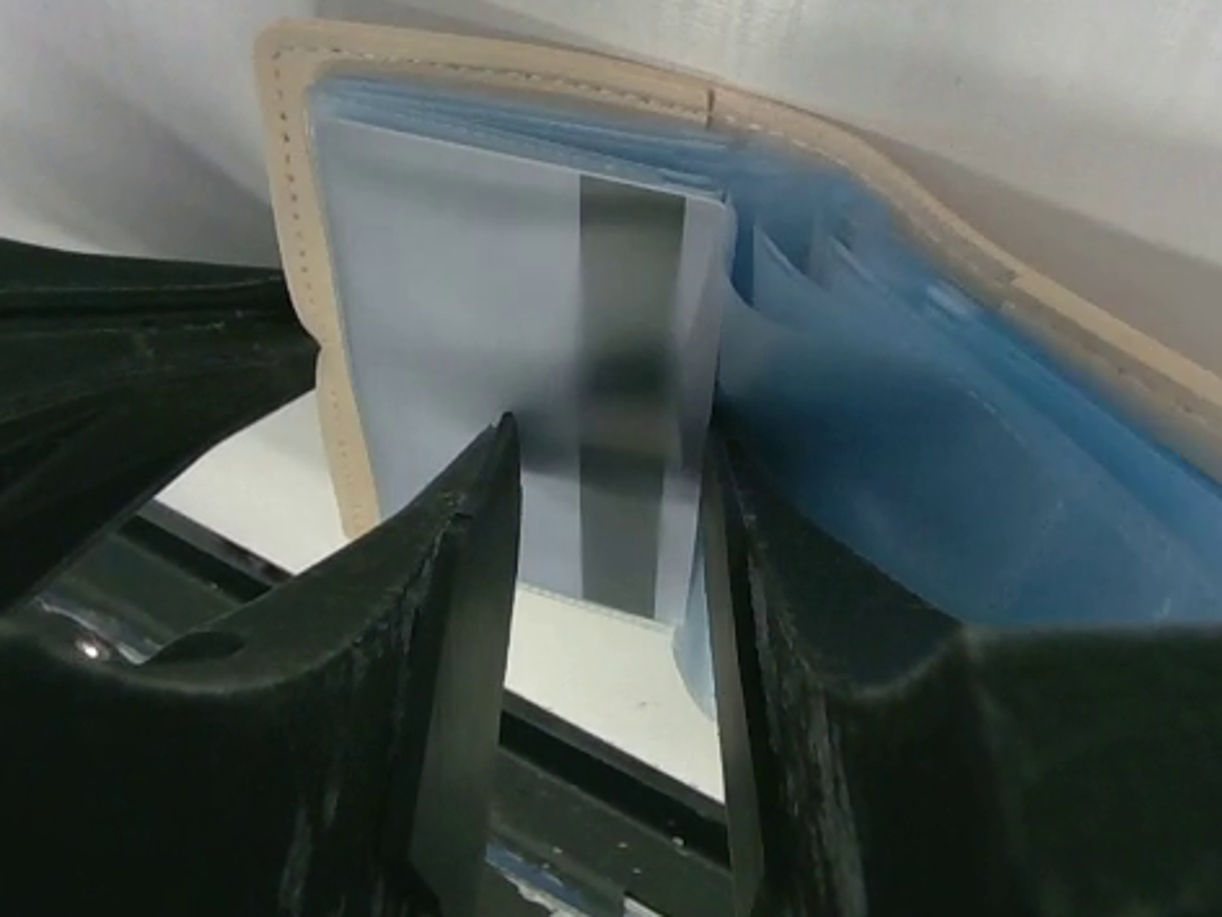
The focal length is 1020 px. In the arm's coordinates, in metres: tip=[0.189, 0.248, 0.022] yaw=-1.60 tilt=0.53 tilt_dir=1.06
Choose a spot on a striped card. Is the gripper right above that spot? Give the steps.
Striped card: at (490, 335)
Going straight down, the gripper lands at: (607, 448)
Error right in the picture ≈ -0.015 m
Error up in the picture ≈ 0.020 m
Picture right, in the arm's axes = (cos(yaw), sin(yaw)) = (cos(-1.60), sin(-1.60)) = (-0.029, -1.000)
Picture up, in the arm's axes = (-sin(yaw), cos(yaw)) = (1.000, -0.029)
Move = error right × picture right + error up × picture up = -0.015 × (-0.029, -1.000) + 0.020 × (1.000, -0.029) = (0.020, 0.014) m
Target = tip + move = (0.189, 0.248) + (0.020, 0.014) = (0.209, 0.262) m
Length of the move = √(0.020² + 0.014²) = 0.024 m
Lined up (within 0.02 m)? 0.024 ≥ 0.02, so no
